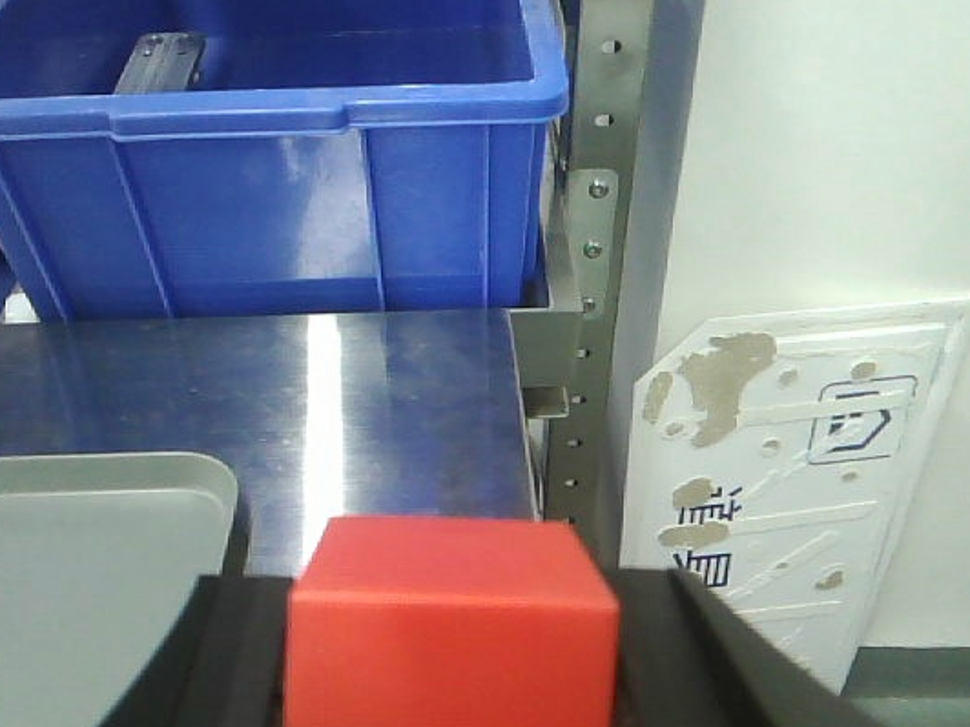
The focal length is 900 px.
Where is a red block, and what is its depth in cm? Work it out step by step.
Position in the image: (451, 647)
Edges: (285, 686), (617, 686)
Apparent size = 617 - 285 = 332 px
Real size ≈ 3.2 cm
Distance = focal length × real size / apparent size = 900 × 3.2 / 332 = 8.7 cm
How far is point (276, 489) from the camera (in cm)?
44.0
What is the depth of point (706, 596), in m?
0.099
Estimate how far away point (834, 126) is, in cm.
73.4
